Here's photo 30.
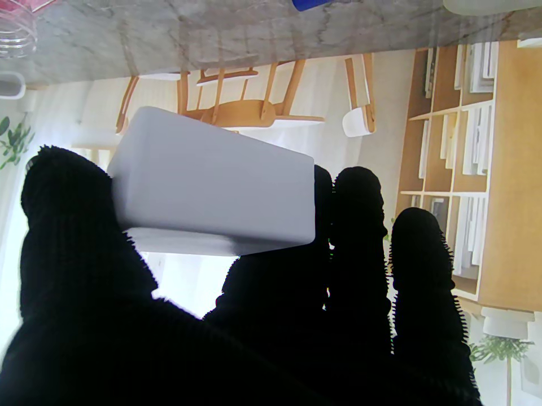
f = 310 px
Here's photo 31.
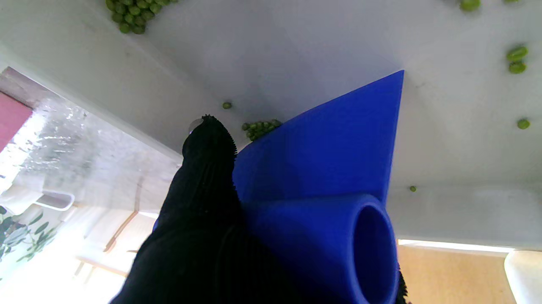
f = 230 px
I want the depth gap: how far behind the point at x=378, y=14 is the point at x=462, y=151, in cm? 6.2 cm.
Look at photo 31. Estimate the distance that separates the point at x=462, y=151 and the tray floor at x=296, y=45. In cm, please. 13.3 cm.
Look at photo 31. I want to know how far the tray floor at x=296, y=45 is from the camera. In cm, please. 10.9 cm.
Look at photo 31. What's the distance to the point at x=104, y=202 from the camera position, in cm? 72.0 cm.
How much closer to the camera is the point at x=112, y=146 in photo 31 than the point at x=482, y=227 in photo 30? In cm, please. 10.0 cm.
